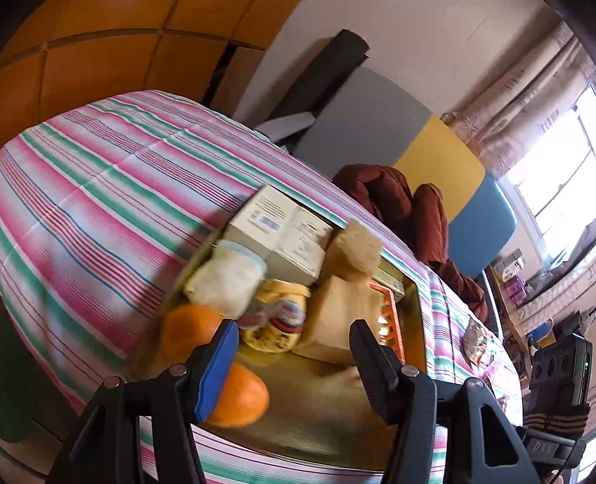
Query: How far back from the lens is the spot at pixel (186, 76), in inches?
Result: About 25.5 in
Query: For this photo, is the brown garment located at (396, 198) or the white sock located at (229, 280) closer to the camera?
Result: The white sock
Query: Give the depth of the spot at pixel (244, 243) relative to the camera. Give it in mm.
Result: About 223 mm
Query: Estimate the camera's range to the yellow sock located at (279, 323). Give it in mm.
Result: About 182 mm
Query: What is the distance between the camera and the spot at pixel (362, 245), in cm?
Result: About 26.9 cm
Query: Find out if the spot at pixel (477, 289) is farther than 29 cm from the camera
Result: Yes
